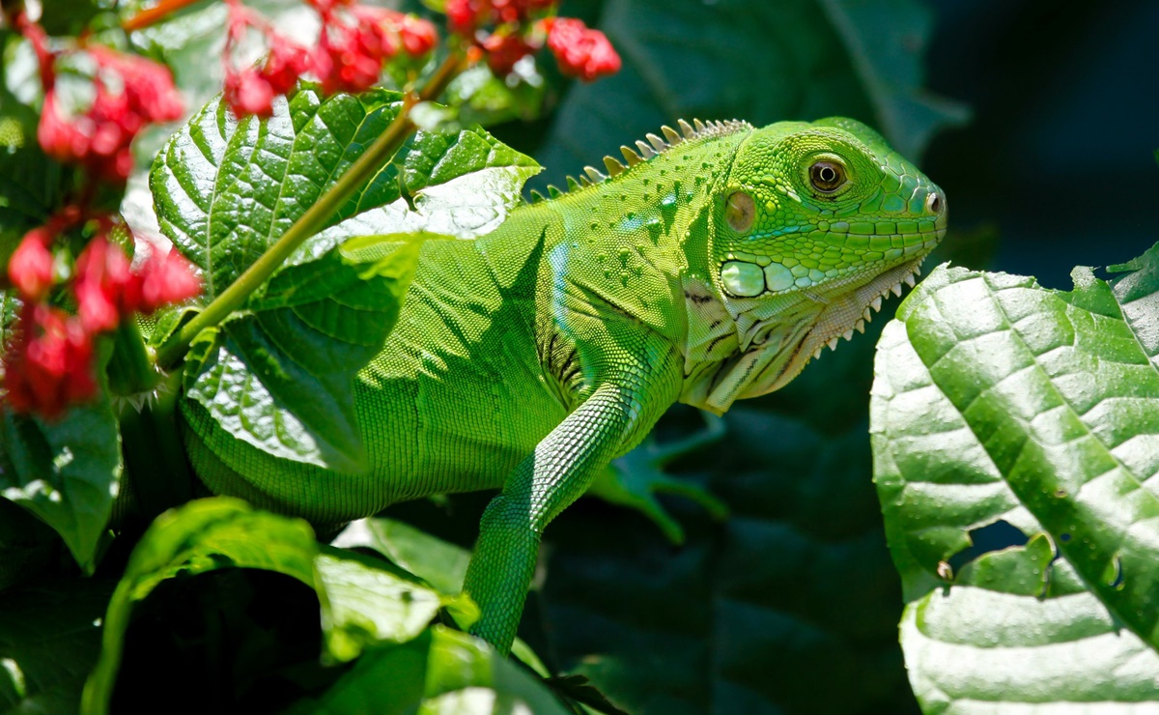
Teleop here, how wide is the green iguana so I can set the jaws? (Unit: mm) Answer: 57 mm
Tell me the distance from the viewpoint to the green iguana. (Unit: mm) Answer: 387 mm
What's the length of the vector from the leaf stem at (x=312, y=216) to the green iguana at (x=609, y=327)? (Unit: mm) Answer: 112 mm
